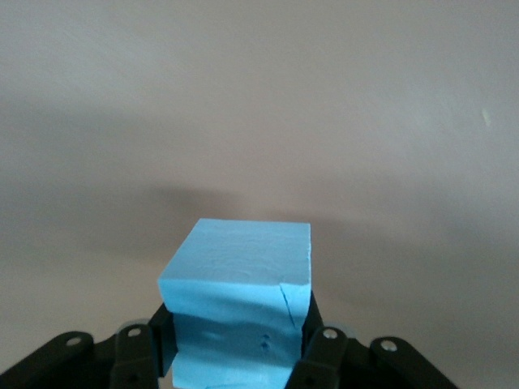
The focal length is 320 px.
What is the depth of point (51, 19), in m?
0.24
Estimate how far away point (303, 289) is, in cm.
12.3
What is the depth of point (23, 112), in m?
0.26
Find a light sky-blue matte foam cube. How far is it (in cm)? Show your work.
Pixel: (235, 285)
Endpoints: (165, 303), (309, 303)
Apparent size = 309 - 165 = 144 px
Real size ~ 5.9 cm
Distance from the camera = focal length * real size / apparent size = 320 * 5.9 / 144 = 13.1 cm
